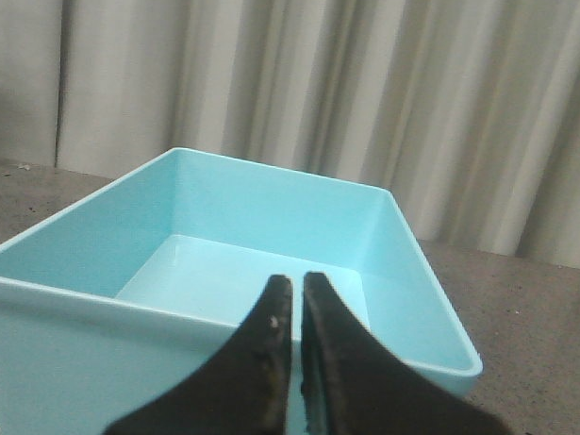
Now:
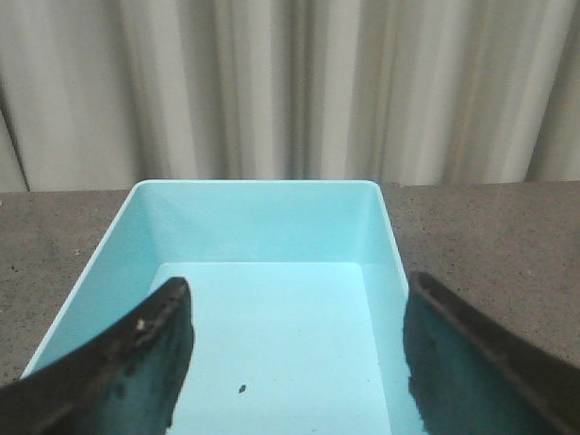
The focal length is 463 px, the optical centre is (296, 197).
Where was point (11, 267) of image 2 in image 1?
[29, 208]
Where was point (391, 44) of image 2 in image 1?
[410, 105]
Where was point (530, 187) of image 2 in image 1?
[518, 261]
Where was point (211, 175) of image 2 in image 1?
hidden
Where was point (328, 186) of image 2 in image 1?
[345, 185]
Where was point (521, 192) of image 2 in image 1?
[510, 263]
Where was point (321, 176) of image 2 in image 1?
hidden
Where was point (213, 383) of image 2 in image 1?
[211, 320]
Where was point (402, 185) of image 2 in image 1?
hidden
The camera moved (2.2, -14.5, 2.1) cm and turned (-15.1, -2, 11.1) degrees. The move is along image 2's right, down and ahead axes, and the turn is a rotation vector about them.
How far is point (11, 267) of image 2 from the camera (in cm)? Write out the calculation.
In image 1: (29, 208)
Lens distortion: small
Without the rotation = (29, 208) rotated by (15.1, 2, -11.1) degrees = (42, 136)
Shift in y = 136 - 267 = -131 px
Pixels from centre = 136 - 197 = -61 px
Depth = (focal length * move down - pixels from centre * move ahead) / shift = (463 * (-14.5) - (-61) * 2.1) / (-131) = (-6713.5 - (-128.1)) / (-131) = -6585.4 / (-131) = 50.3 cm
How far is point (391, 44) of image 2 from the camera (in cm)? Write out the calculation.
In image 1: (410, 105)
Lens distortion: small
Without the rotation = (410, 105) rotated by (15.1, 2, -11.1) degrees = (405, -58)
Shift in y = -58 - 44 = -102 px
Pixels from centre = -58 - 197 = -255 px
Depth = (focal length * move down - pixels from centre * move ahead) / shift = (463 * (-14.5) - (-255) * 2.1) / (-102) = (-6713.5 - (-535.5)) / (-102) = -6178 / (-102) = 60.6 cm
